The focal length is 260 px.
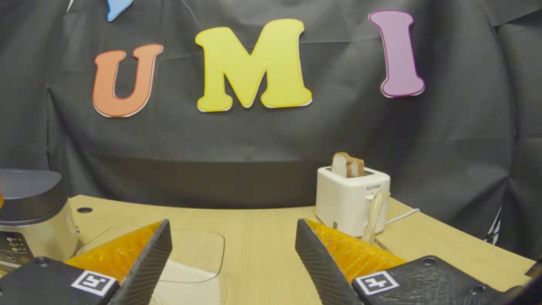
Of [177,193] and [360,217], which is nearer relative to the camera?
[360,217]

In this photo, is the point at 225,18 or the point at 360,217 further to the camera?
the point at 225,18

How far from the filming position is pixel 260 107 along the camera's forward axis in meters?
0.746

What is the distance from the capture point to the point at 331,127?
0.724 meters

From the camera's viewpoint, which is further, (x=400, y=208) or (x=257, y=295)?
(x=400, y=208)

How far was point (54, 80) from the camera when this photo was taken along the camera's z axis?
811mm

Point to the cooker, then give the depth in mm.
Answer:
(22,212), 203 mm

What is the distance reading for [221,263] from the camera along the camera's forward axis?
0.449 meters

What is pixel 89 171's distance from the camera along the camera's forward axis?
33.68 inches

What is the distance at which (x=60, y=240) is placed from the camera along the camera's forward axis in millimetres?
270

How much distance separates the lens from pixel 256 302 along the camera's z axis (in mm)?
333

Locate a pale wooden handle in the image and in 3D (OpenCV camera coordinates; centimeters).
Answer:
(373, 217), at (17.2, 12.3, 38.7)

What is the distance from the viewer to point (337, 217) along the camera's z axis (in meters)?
0.550

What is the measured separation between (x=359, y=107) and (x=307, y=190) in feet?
1.037

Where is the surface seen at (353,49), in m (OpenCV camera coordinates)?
(0.261, -0.343, 0.686)

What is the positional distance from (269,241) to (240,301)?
0.784 feet

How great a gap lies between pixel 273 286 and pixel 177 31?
3.010 feet

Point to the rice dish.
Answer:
(192, 282)

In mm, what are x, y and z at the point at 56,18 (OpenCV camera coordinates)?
(-1058, -756, 767)

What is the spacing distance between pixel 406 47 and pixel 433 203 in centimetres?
56.9
